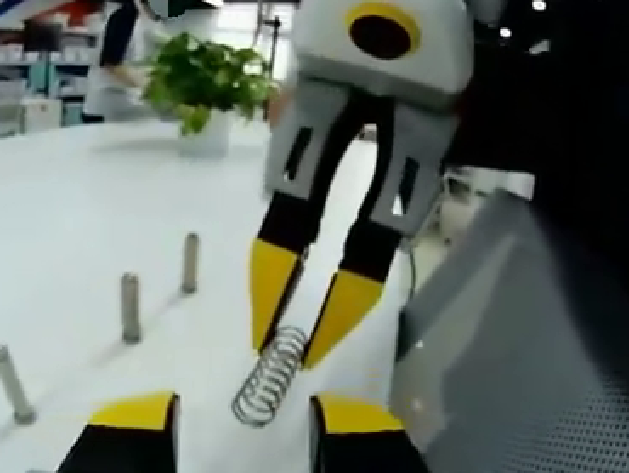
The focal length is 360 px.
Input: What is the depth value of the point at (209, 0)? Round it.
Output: Roughly 426 cm.
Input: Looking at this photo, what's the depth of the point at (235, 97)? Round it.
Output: About 84 cm from the camera.
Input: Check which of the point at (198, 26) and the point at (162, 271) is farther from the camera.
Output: That's the point at (198, 26).
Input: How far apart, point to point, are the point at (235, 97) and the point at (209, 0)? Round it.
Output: Somewhere around 475 cm.
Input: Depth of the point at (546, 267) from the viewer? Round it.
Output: It's about 21 cm away.
